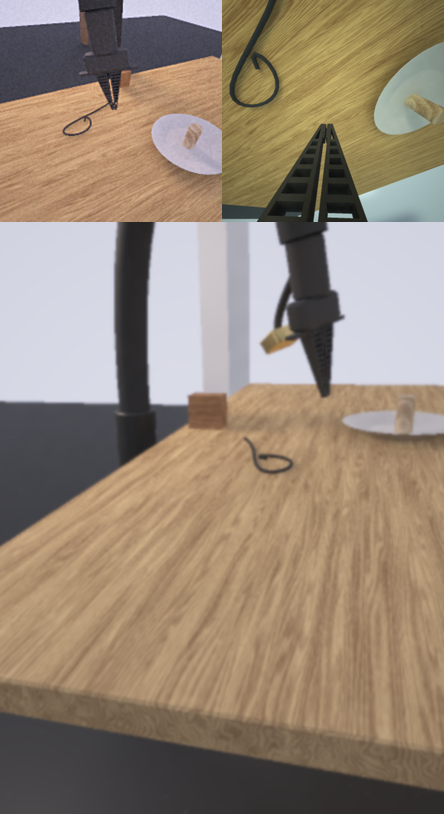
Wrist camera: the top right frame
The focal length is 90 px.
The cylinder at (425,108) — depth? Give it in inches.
About 7.0 inches
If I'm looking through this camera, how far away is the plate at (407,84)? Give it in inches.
About 7.6 inches
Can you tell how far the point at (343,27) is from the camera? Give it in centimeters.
About 12.7 centimeters
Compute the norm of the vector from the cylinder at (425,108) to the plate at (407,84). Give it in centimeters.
About 5.8 centimeters
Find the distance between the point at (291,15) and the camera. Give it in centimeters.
About 11.3 centimeters
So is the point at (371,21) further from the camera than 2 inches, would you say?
Yes
